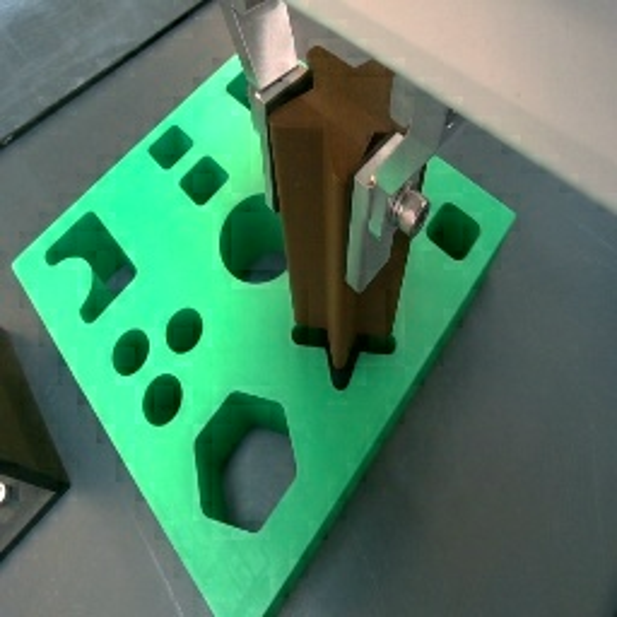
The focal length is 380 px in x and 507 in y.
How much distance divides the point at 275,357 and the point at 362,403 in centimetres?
5.0

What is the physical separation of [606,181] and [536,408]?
0.203 meters

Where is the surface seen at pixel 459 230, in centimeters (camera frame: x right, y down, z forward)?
(10.1, -3.8, 24.1)

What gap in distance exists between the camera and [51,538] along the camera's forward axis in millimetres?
227

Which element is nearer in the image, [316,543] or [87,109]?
[316,543]

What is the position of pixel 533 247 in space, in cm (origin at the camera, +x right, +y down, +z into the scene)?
(17.0, -3.4, 27.3)

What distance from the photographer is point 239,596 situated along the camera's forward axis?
0.164m

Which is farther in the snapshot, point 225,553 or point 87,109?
point 87,109

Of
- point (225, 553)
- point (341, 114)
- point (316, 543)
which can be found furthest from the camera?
point (316, 543)

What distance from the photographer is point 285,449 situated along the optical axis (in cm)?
23.4

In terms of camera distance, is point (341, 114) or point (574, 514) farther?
point (574, 514)

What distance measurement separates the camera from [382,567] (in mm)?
206

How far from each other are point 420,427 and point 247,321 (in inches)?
4.62

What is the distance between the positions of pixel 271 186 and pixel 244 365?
0.084 meters

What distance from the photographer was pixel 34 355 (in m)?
0.276

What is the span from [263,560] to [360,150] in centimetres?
13.7

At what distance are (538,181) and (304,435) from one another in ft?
0.812

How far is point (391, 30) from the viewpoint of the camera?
75 millimetres

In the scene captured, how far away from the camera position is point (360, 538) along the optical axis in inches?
8.36

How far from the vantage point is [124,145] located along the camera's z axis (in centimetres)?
35.1

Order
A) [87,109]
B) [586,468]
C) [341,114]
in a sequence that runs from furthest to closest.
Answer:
1. [87,109]
2. [586,468]
3. [341,114]

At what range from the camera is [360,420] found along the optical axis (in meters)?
0.188

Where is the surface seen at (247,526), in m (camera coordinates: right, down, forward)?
(-0.032, 0.096, 0.220)
